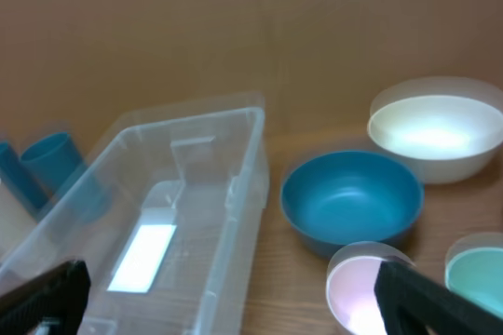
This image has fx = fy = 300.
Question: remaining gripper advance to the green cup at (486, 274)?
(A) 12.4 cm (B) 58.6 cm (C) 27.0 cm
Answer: (A) 12.4 cm

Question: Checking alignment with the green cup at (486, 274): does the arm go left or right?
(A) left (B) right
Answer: (B) right

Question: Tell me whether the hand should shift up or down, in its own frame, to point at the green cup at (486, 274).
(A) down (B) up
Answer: (A) down

